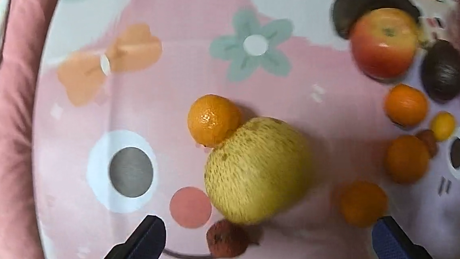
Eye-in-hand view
If the red apple were picked up and set down at the orange at (212, 125), it would have traveled across the image to the left.
In this photo, the way the red apple must go, left or right, to reach the small red fruit at (226, 239) is left.
If the big yellow pear were picked up and set down at the red apple, it would have traveled across the image to the right.
Vertical direction of the big yellow pear from the small red fruit at (226, 239) in the frame: up
The answer for where the big yellow pear is vertically in the image relative to the red apple is down.
Vertical direction of the orange at (212, 125) from the small red fruit at (226, 239) in the frame: up
